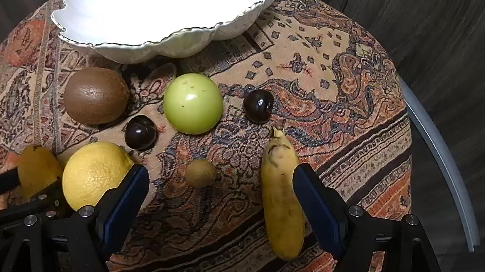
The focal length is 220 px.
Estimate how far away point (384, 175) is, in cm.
15.8
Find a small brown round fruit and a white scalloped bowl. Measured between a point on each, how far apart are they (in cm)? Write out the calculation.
Small brown round fruit: at (200, 172), depth ≈ 15.1 cm
White scalloped bowl: at (110, 13), depth ≈ 25.9 cm
Gap in the image plane ≈ 22.5 cm
Depth gap = 25.9 - 15.1 = 10.8 cm
Distance = √(gap in the image plane² + depth gap²) = √(22.5² + 10.8²) = 25.0 cm
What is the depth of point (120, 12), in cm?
26.3
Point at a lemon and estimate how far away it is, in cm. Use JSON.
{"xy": [100, 165], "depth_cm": 12.1}
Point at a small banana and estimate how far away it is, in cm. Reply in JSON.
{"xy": [283, 210], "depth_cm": 13.1}
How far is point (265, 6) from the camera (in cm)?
20.3
